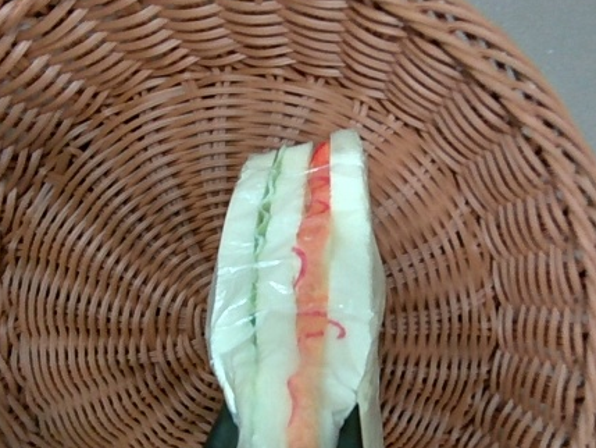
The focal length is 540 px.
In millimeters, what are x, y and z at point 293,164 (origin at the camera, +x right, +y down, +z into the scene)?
(-1, -19, 180)

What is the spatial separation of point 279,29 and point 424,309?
12.6cm

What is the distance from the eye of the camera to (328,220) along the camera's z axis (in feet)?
0.532

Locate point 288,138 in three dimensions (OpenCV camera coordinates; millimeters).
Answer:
(-4, -35, 227)

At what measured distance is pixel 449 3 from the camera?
6.91 inches

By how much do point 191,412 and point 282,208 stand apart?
0.127 m

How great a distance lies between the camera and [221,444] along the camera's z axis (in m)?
0.131

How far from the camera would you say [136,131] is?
23.2cm

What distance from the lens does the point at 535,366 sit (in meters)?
0.206

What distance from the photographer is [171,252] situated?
0.239 meters

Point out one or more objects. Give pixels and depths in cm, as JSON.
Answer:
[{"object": "basket", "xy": [52, 265], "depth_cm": 24.2}, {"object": "sandwich", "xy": [295, 361], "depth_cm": 14.2}]

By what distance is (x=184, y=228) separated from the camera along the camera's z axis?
0.236 meters

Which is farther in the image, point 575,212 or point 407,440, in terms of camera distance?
point 407,440

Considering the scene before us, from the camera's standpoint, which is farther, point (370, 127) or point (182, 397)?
point (182, 397)

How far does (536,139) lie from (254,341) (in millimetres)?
115

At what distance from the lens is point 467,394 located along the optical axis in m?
0.229

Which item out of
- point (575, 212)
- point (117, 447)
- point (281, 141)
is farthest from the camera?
point (117, 447)

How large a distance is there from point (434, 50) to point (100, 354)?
0.616ft
